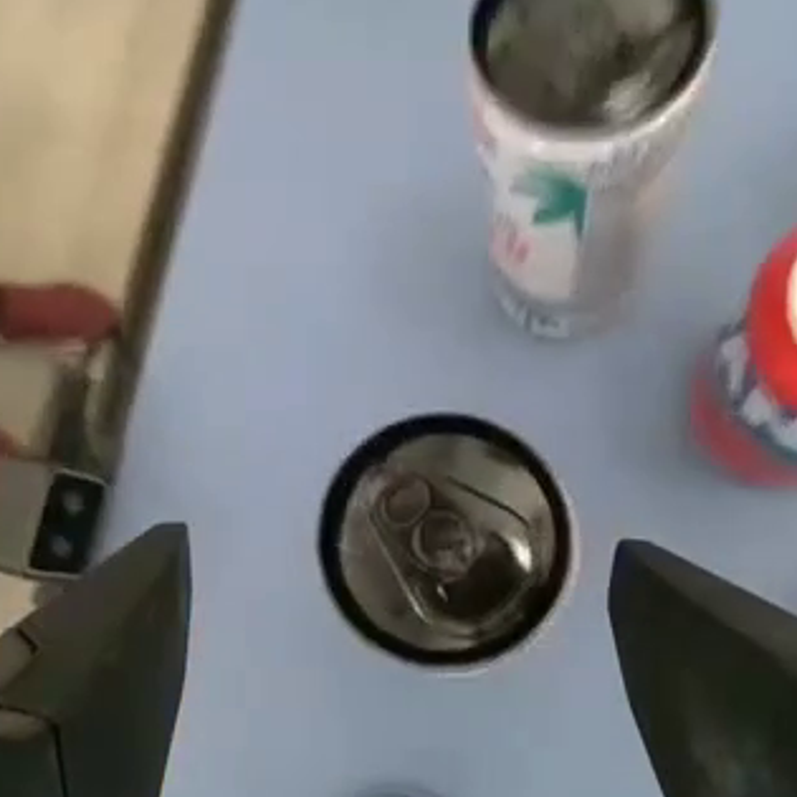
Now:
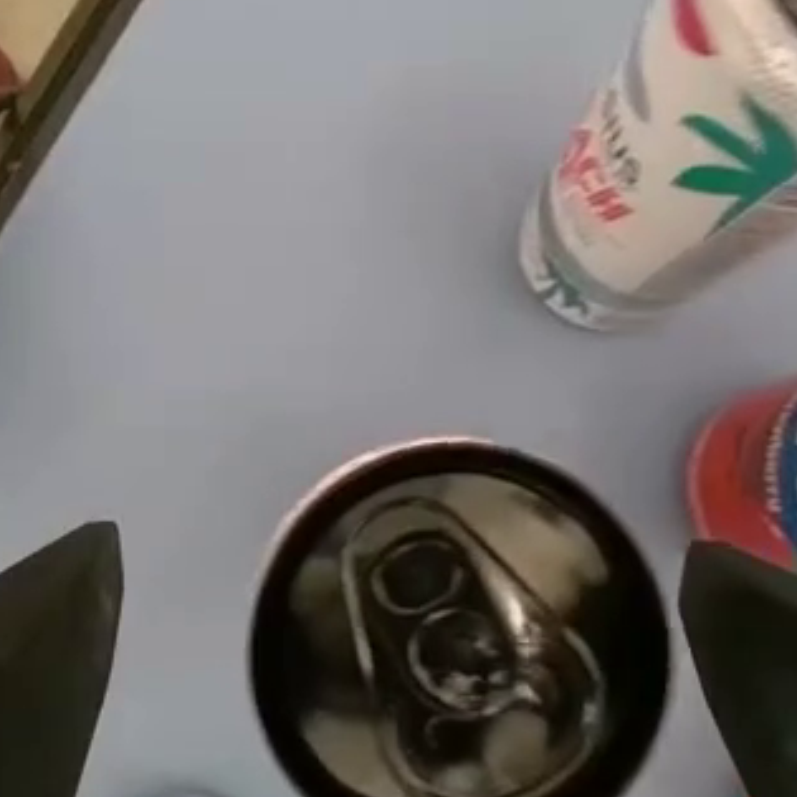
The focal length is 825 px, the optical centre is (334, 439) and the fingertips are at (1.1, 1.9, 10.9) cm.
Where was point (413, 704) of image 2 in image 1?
[426, 578]
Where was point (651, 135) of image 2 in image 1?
[506, 202]
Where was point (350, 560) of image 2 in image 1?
[364, 506]
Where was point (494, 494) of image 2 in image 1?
[438, 443]
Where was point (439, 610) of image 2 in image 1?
[423, 518]
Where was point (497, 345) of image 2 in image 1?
[506, 371]
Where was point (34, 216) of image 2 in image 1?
[149, 398]
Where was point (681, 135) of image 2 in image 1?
[515, 197]
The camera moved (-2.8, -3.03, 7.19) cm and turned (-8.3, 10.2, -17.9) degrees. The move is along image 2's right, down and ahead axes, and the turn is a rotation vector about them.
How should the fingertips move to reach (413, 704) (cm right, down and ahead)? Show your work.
Same point in image 1: (426, 578)
Lens distortion: small
Without the rotation = (426, 578) rotated by (8.3, -10.2, 17.9) degrees = (252, 457)
Parallax in y = 457 − 704 = -247 px
Pixels from centre = 457 − 439 = 18 px
Depth = (focal length × move down − pixels from centre × move ahead) ÷ parallax = (825 × (-3.03) − 18 × 7.19) ÷ (-247) = (-2499.75 − 129.42) ÷ (-247) = -2629.17 ÷ (-247) = 10.6 cm
Right of the camera = (x − centre x) × depth ÷ focal length = (413 − 334) × 10.6 ÷ 825 = 1.0 cm
Down from the camera = (y − centre y) × depth ÷ focal length = (704 − 439) × 10.6 ÷ 825 = 3.4 cm
From the fingertips = (right, down, depth) − fingertips = (1.0, 3.4, 10.6) − (1.1, 1.9, 10.9) = (-0.1, 1.5, -0.3) cm
Would the fingertips close on that exact spot? maybe
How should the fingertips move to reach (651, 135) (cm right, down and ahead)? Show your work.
Same point in image 1: (506, 202)
Lens distortion: small
Without the rotation = (506, 202) rotated by (8.3, -10.2, 17.9) degrees = (447, 121)
Parallax in x = 447 − 651 = -204 px
Pixels from centre = 447 − 334 = 113 px
Depth = (focal length × move right − pixels from centre × move ahead) ÷ parallax = (825 × (-2.8) − 113 × 7.19) ÷ (-204) = (-2310 − 812.47) ÷ (-204) = -3122.47 ÷ (-204) = 15.3 cm
Right of the camera = (x − centre x) × depth ÷ focal length = (651 − 334) × 15.3 ÷ 825 = 5.9 cm
Down from the camera = (y − centre y) × depth ÷ focal length = (135 − 439) × 15.3 ÷ 825 = -5.6 cm
From the fingertips = (right, down, depth) − fingertips = (5.9, -5.6, 15.3) − (1.1, 1.9, 10.9) = (4.8, -7.5, 4.4) cm
Would the fingertips close on that exact spot? no
